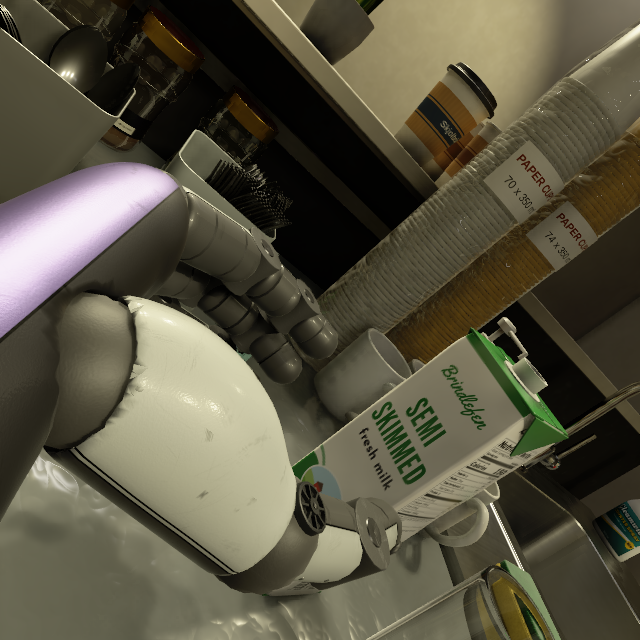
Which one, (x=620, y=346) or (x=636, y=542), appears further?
(x=620, y=346)

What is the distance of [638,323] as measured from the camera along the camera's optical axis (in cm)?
267.5

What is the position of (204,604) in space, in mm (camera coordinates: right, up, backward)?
(-71, -174, -319)

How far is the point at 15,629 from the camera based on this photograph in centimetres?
23.6

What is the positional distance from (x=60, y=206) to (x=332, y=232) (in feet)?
2.44

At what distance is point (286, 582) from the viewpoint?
0.16 metres

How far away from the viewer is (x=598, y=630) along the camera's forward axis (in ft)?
3.40

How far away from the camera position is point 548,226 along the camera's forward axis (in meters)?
0.62

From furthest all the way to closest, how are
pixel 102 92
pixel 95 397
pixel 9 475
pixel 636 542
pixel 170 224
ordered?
pixel 636 542 > pixel 102 92 > pixel 170 224 > pixel 95 397 > pixel 9 475

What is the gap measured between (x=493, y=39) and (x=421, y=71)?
0.28m

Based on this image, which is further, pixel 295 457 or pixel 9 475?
pixel 295 457

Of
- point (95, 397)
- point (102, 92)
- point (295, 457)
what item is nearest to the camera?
point (95, 397)

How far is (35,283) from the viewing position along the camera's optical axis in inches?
4.45

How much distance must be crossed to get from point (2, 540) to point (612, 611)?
1.18m

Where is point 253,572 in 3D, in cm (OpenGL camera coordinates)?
(-2.0, -7.5, -15.4)

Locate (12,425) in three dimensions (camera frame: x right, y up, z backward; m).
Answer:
(-0.057, -0.020, -0.096)

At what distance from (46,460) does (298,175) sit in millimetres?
599

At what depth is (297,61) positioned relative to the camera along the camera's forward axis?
56.9cm

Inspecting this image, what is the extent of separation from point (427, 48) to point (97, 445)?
83.74 inches

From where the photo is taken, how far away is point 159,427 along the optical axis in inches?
4.90

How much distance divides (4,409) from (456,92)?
68.9 cm

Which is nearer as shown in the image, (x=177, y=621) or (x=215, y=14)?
(x=177, y=621)

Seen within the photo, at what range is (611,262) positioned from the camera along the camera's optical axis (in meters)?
2.60
